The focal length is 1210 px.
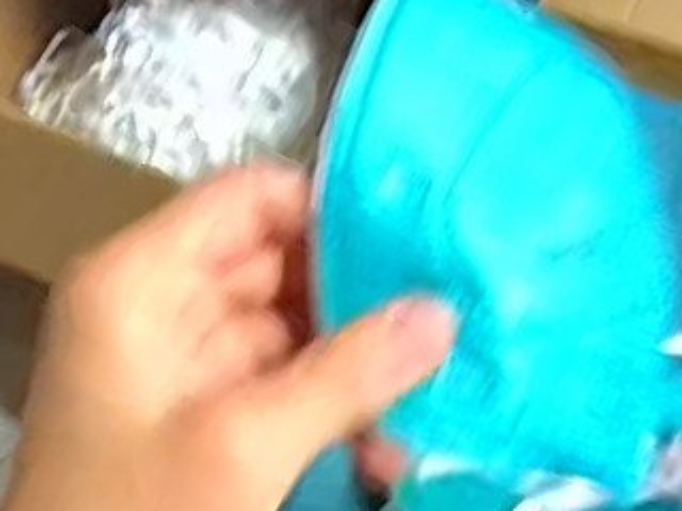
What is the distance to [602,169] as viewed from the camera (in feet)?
1.005

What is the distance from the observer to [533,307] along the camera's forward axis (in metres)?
0.289

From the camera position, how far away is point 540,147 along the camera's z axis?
0.298 meters

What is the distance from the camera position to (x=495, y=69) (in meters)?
0.298

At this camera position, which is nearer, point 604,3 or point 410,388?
point 410,388

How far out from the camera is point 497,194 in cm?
29.1

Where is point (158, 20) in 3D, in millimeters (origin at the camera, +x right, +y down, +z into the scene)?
(-133, -171, 881)

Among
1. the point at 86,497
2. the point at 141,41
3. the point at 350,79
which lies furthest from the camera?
the point at 141,41

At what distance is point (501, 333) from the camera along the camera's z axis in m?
0.283

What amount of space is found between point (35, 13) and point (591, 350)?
83.2cm

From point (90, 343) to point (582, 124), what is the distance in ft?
0.436

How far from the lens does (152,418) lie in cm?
26.2

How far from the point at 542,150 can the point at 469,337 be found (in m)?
0.051

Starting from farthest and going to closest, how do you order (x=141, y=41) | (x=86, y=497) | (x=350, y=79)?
1. (x=141, y=41)
2. (x=350, y=79)
3. (x=86, y=497)

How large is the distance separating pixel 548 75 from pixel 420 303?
0.069 metres

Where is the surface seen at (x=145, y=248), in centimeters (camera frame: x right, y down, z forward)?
(-4.4, -0.2, 27.6)

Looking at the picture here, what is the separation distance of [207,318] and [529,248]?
7.9 centimetres

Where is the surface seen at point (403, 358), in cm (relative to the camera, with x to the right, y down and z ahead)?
(1.5, 2.4, 28.0)

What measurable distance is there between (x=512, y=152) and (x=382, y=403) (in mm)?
69

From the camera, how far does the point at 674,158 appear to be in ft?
1.902

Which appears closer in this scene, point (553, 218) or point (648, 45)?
point (553, 218)

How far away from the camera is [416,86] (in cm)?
29.0

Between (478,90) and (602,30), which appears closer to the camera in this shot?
(478,90)
